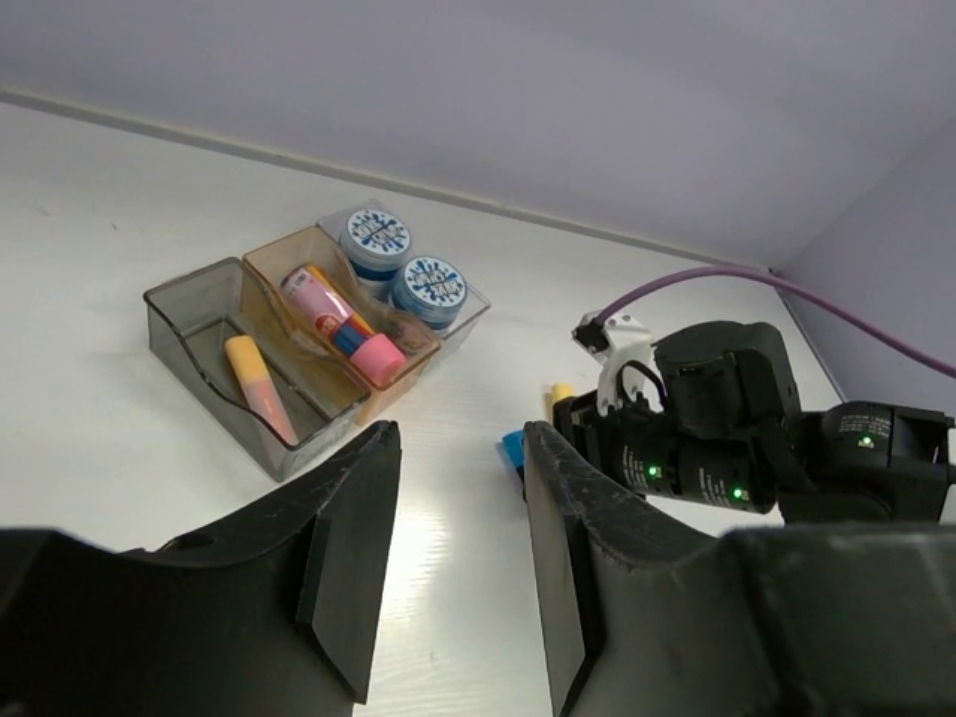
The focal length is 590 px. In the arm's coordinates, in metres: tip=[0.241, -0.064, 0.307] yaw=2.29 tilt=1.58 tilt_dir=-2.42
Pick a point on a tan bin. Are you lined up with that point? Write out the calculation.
Tan bin: at (284, 254)
Where the gripper would land if lowered vertically: (283, 677)
Offset right in the picture ≈ -0.072 m
Offset up in the picture ≈ 0.308 m
Picture right, in the arm's axes = (cos(yaw), sin(yaw)) = (cos(2.29), sin(2.29)) = (-0.659, 0.752)
Picture up, in the arm's axes = (-sin(yaw), cos(yaw)) = (-0.752, -0.659)
Move = offset right * picture right + offset up * picture up = -0.072 * (-0.659, 0.752) + 0.308 * (-0.752, -0.659) = (-0.184, -0.257) m
Goal = tip + move = (0.241, -0.064) + (-0.184, -0.257) = (0.057, -0.321) m
Distance to move = sqrt((-0.184)^2 + (-0.257)^2) = 0.316 m
Lined up (within 0.02 m)? 0.316 >= 0.02, so no
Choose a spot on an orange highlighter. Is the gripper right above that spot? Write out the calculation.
Orange highlighter: at (262, 389)
Where the gripper would land if lowered vertically: (283, 677)
Offset right in the picture ≈ -0.060 m
Offset up in the picture ≈ 0.194 m
Picture right, in the arm's axes = (cos(yaw), sin(yaw)) = (cos(2.29), sin(2.29)) = (-0.659, 0.752)
Picture up, in the arm's axes = (-sin(yaw), cos(yaw)) = (-0.752, -0.659)
Move = offset right * picture right + offset up * picture up = -0.060 * (-0.659, 0.752) + 0.194 * (-0.752, -0.659) = (-0.106, -0.173) m
Goal = tip + move = (0.241, -0.064) + (-0.106, -0.173) = (0.135, -0.237) m
Distance to move = sqrt((-0.106)^2 + (-0.173)^2) = 0.203 m
Lined up (within 0.02 m)? 0.203 >= 0.02, so no
